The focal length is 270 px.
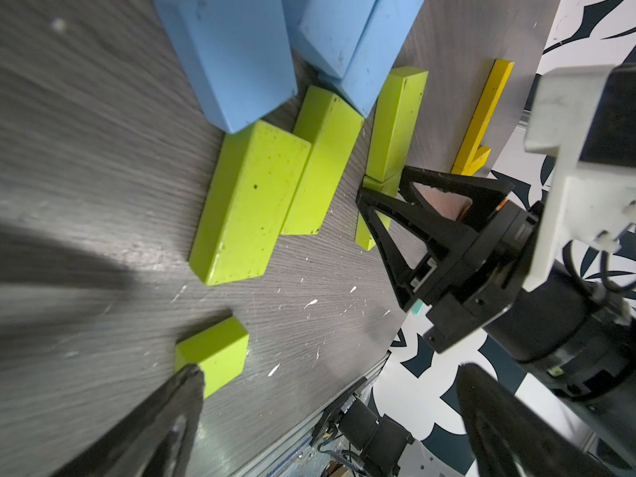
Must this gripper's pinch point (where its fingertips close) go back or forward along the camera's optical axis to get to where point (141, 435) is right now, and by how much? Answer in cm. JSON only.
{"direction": "back", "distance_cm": 2.6}

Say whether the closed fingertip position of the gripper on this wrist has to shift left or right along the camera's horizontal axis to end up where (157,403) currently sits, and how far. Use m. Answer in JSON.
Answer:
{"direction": "left", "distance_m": 0.048}

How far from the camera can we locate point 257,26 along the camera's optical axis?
7.2cm

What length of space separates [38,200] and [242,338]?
0.310 feet

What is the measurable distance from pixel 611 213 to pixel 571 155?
34 millimetres

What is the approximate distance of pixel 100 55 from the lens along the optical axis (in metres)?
0.06

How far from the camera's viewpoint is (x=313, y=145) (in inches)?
4.32

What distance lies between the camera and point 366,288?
1.027ft

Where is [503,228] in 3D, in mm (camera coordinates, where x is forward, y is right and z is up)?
(137, 98, 5)

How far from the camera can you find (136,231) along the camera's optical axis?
0.09 metres

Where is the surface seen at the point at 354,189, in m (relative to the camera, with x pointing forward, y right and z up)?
(0.182, 0.025, 0.032)

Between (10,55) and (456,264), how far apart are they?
16.1cm

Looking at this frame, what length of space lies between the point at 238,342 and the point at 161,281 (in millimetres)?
50

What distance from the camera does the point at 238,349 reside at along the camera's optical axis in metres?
0.14

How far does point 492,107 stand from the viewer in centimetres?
31.4

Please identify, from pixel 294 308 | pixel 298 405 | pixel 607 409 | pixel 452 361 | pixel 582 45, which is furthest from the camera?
pixel 452 361

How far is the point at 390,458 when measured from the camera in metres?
0.44

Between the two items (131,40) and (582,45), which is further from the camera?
(582,45)

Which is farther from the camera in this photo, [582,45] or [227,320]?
[582,45]

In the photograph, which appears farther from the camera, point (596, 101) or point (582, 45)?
point (582, 45)

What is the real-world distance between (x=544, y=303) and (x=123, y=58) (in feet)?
0.63

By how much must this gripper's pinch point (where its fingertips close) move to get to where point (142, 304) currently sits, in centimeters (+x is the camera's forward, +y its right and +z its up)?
(0.5, -6.8, 2.5)

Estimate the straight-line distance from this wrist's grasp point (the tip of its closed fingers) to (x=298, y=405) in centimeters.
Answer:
26.7

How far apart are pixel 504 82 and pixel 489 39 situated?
7.8 cm

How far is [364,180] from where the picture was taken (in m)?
0.18

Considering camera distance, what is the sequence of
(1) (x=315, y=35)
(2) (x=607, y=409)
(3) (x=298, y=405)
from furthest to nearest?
(3) (x=298, y=405) > (2) (x=607, y=409) > (1) (x=315, y=35)

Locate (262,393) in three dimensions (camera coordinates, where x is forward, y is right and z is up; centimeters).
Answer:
(22.5, -4.6, -11.9)
